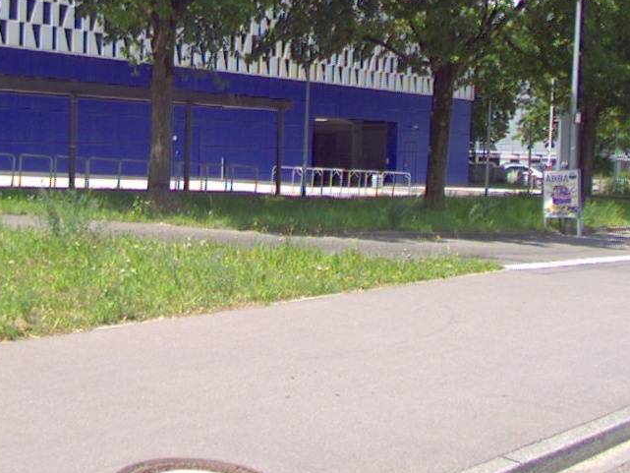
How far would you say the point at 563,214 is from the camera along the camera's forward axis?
21120mm

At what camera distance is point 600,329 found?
9.01 meters

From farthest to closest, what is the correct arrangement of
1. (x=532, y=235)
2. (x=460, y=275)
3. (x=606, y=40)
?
(x=606, y=40), (x=532, y=235), (x=460, y=275)

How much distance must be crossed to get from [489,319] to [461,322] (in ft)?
1.22

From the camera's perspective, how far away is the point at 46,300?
25.0 ft

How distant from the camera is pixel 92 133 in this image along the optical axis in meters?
33.0

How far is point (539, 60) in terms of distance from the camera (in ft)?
122

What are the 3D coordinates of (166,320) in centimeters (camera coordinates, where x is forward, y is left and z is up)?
(756, 115, -63)

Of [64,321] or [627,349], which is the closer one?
[64,321]

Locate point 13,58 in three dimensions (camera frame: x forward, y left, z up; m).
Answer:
(29.78, 9.55, 5.46)

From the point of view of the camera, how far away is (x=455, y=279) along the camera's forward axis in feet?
36.6

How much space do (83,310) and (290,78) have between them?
35830 millimetres

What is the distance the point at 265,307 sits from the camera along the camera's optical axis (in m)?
8.53

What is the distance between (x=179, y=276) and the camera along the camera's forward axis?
9.10m

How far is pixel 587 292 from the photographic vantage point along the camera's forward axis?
36.4ft

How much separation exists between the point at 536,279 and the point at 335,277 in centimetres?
267

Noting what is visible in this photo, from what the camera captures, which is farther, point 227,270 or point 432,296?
point 432,296

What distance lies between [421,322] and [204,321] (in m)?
1.95

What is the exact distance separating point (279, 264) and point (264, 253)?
1.61 ft

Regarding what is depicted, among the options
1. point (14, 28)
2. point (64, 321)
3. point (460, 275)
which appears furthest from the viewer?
point (14, 28)

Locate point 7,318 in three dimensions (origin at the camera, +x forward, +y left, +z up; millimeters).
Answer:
(6685, 2163, -572)

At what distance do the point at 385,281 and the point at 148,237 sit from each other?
107 inches

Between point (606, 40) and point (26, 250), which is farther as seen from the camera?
point (606, 40)
